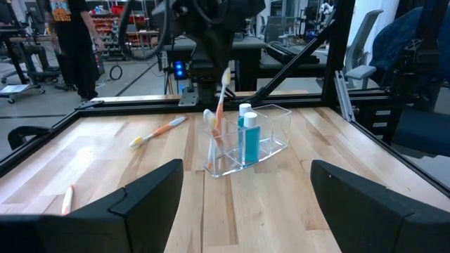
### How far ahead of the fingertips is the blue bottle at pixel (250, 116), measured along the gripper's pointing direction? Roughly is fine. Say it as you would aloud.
Two hundred eighty-two millimetres.

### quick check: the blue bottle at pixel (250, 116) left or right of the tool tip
Right.

